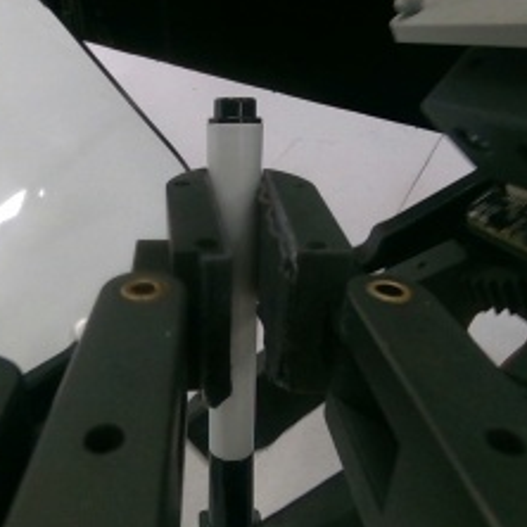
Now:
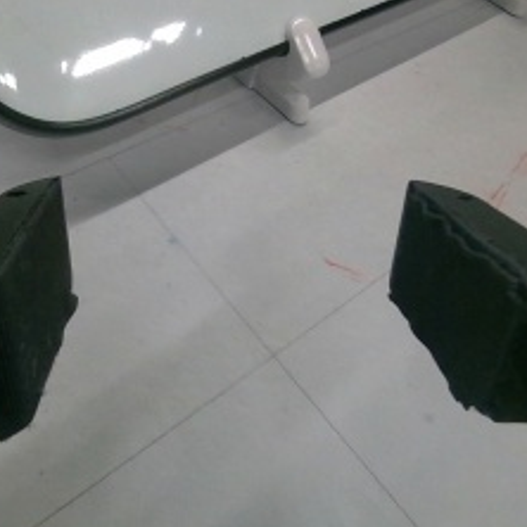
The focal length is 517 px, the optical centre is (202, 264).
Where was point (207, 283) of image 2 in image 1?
out of view
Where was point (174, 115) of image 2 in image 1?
out of view
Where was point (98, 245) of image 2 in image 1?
out of view
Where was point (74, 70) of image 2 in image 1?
out of view
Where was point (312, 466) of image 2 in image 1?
out of view
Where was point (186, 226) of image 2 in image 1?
out of view
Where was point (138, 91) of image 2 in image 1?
out of view
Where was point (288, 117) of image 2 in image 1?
out of view
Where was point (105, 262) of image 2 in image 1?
out of view
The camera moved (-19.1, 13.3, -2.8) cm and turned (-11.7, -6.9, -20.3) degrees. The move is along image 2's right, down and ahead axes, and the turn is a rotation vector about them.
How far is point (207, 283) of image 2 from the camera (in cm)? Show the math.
Same point in image 1: out of view, so can't triangulate
Depth by eye ~ 16.4 cm
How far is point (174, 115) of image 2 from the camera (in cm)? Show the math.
Same point in image 1: out of view, so can't triangulate
Depth by eye ~ 20.6 cm
